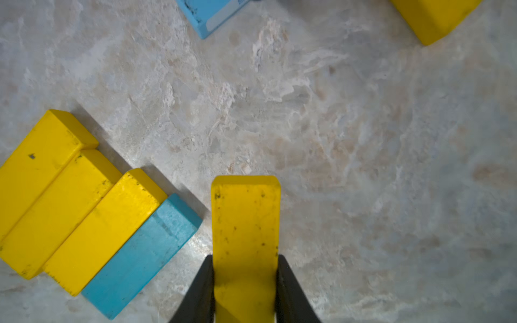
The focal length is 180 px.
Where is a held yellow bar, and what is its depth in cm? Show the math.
Pixel: (245, 218)
Edge pixels: (213, 249), (278, 249)
Size in pixels = 278 - 213 = 65 px
True size: about 2.8 cm
Distance = focal length * true size / size in pixels = 180 * 2.8 / 65 = 7.8 cm
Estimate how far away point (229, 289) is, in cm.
7.9
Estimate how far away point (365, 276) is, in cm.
14.1
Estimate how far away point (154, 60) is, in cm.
12.6
